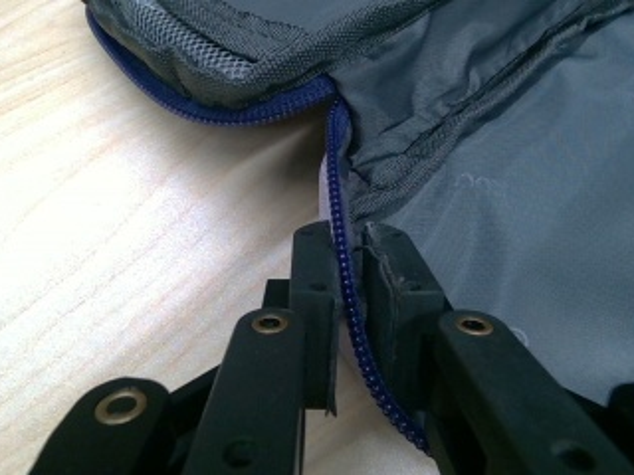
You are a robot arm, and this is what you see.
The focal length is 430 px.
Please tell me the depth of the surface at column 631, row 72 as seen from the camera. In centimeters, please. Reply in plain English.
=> In camera coordinates, the surface at column 631, row 72 has a depth of 13.8 centimeters.
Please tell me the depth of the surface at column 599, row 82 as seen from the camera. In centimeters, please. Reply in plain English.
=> In camera coordinates, the surface at column 599, row 82 has a depth of 13.4 centimeters.
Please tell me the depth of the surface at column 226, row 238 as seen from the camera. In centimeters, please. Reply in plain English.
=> In camera coordinates, the surface at column 226, row 238 has a depth of 12.2 centimeters.
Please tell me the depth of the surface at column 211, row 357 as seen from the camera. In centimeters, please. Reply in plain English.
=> In camera coordinates, the surface at column 211, row 357 has a depth of 11.1 centimeters.
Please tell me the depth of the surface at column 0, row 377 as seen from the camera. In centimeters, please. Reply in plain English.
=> In camera coordinates, the surface at column 0, row 377 has a depth of 10.5 centimeters.
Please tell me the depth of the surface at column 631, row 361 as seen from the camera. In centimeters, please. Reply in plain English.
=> In camera coordinates, the surface at column 631, row 361 has a depth of 9.6 centimeters.
